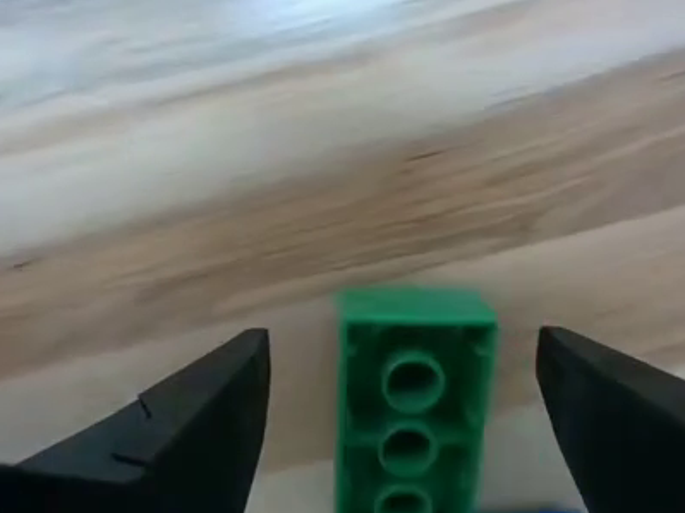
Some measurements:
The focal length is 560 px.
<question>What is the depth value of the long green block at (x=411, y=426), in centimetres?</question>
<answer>11.6 cm</answer>
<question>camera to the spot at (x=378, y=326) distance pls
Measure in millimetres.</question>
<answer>112 mm</answer>
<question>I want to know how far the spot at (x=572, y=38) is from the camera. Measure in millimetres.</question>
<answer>117 mm</answer>
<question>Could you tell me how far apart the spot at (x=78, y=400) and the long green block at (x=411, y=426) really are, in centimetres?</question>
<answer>8.3 cm</answer>
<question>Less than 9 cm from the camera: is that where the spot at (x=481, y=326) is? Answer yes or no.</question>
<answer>no</answer>
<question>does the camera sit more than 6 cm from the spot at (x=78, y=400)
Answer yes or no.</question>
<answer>yes</answer>
